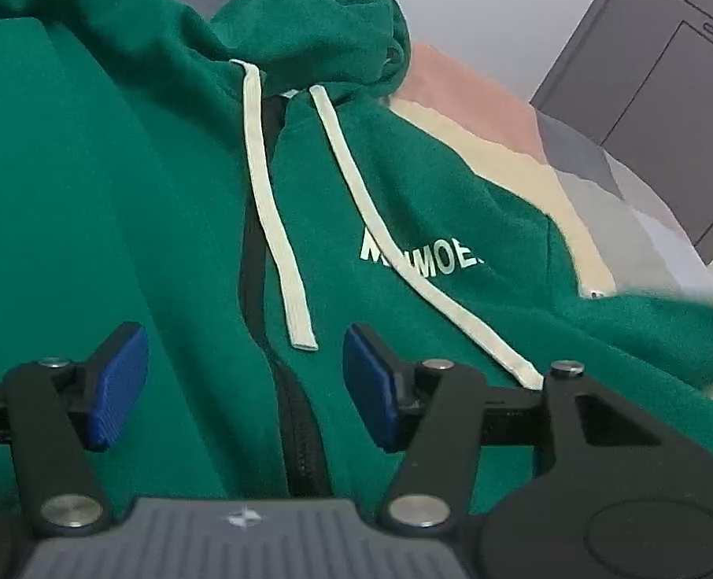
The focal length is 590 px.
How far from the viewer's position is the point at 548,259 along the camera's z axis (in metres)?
0.394

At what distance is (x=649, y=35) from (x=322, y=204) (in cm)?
151.0

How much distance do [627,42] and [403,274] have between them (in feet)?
5.094

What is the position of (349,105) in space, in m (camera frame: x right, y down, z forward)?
(-0.004, -0.139, 0.437)

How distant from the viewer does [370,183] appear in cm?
39.2

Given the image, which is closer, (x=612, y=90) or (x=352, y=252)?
(x=352, y=252)

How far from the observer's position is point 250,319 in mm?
270

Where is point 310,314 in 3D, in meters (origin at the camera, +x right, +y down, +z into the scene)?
(-0.022, 0.012, 0.289)

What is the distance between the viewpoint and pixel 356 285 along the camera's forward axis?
31.6cm

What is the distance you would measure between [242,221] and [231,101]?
3.90 inches

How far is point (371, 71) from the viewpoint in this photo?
489 millimetres

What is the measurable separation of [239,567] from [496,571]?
0.087 ft

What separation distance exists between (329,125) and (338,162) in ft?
0.106

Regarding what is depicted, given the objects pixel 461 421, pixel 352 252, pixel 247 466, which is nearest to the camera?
pixel 461 421

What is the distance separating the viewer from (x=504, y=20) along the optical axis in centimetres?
163.3

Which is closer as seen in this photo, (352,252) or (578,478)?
(578,478)

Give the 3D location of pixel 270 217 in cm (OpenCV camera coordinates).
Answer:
(-4.5, -3.8, 31.0)

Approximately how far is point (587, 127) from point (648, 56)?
284 millimetres

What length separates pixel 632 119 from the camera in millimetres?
1449

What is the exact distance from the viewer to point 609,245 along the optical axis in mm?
625

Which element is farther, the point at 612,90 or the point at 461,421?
the point at 612,90

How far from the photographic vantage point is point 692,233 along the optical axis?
123.2 cm

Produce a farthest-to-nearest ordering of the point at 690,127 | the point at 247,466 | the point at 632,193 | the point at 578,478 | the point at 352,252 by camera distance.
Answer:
the point at 690,127 → the point at 632,193 → the point at 352,252 → the point at 247,466 → the point at 578,478
